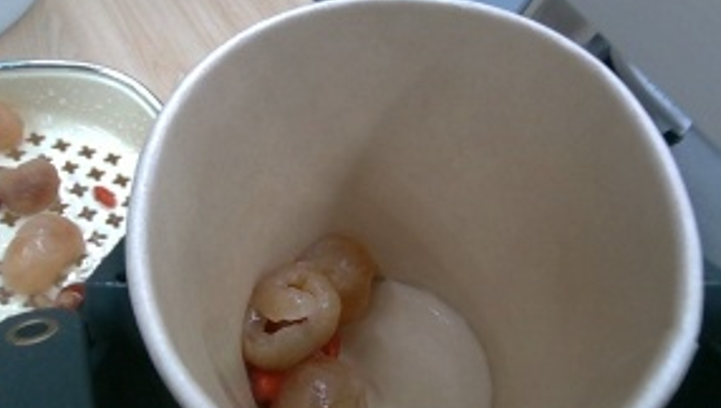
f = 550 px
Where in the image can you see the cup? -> (507, 157)
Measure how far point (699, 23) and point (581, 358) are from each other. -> ~54 inches
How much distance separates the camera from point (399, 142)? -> ~5 inches
